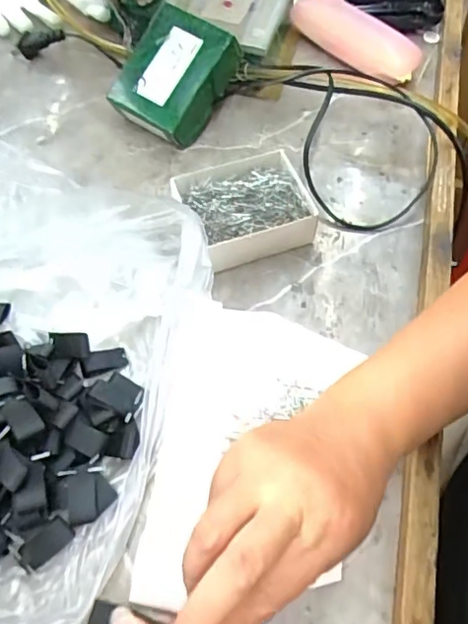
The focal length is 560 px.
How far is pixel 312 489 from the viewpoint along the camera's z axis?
9.77 inches

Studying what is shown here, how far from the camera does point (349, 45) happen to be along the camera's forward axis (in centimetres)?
57.3

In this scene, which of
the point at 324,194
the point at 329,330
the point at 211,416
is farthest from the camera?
the point at 324,194

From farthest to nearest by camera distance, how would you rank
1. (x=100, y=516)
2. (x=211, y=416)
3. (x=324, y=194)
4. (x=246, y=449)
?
(x=324, y=194) > (x=211, y=416) > (x=100, y=516) > (x=246, y=449)

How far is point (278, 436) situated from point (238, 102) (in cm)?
38.3

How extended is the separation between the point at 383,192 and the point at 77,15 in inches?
15.22

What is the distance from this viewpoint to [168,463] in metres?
0.38

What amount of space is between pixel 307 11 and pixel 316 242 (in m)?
0.28

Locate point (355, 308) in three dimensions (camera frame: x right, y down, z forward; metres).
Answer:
(0.096, -0.003, 0.442)

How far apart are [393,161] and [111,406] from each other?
0.34m

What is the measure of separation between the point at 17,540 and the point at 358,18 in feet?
1.82

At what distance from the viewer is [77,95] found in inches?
21.72

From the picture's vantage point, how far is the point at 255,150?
526 mm

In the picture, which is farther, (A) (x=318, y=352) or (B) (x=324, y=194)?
(B) (x=324, y=194)

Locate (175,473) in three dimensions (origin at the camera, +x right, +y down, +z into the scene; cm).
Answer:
(-3.7, 10.3, 37.4)

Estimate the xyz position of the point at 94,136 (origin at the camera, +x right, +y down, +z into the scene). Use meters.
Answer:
(-0.131, -0.165, 0.524)

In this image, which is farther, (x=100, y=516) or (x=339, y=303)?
(x=339, y=303)

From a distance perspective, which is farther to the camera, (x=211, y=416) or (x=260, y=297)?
(x=260, y=297)

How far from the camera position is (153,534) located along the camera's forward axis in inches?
14.17

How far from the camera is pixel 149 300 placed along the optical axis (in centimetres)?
42.9

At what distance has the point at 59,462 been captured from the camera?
0.36m

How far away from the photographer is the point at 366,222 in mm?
482

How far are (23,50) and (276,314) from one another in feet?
1.29
